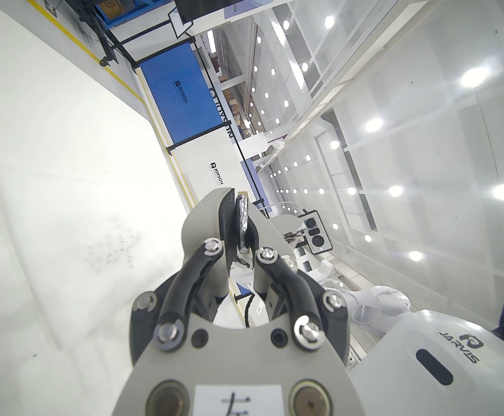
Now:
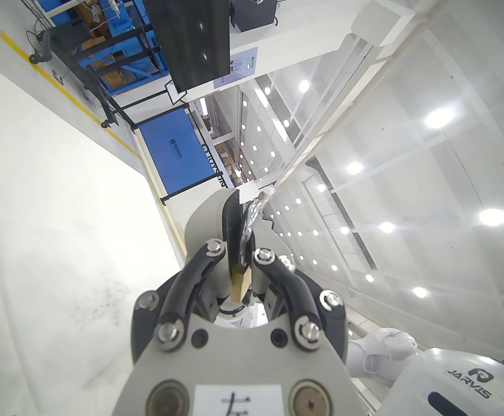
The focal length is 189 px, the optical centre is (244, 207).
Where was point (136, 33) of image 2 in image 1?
out of view
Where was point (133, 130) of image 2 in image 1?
[134, 69]
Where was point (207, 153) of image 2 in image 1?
[215, 98]
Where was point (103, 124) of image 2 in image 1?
[102, 62]
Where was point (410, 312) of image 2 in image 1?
[401, 273]
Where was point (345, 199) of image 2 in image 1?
[358, 158]
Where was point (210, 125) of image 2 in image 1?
[218, 65]
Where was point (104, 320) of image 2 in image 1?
[119, 264]
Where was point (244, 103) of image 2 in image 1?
[258, 39]
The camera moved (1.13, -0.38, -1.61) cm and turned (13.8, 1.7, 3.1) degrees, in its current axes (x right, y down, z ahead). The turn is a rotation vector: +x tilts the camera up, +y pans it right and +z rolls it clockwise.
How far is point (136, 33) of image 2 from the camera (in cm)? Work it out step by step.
Match in image 1: out of view, so can't triangulate
Estimated depth ≈ 169.7 cm
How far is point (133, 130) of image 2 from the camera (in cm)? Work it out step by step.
Match in image 1: (134, 69)
Lens distortion: too large to triangulate
Estimated depth ≈ 323.5 cm
